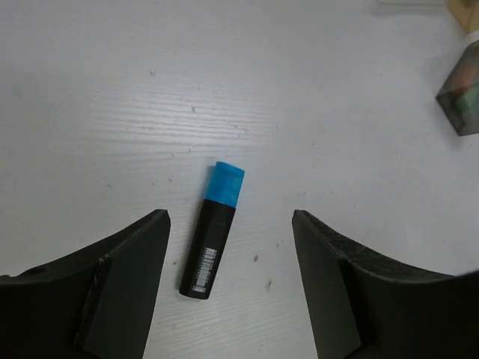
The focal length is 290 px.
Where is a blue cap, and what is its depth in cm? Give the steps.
Position in the image: (223, 190)
Opposite edges: (220, 203), (231, 165)
Span in the image = √((231 - 220)² + (203 - 165)²) = 40 px
Physical span ≈ 3.2 cm
Distance from the camera = focal length × physical span / span in the image = 290 × 3.2 / 40 = 23.2 cm
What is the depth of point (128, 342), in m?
0.098
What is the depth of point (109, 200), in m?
0.207
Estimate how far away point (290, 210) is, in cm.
27.6
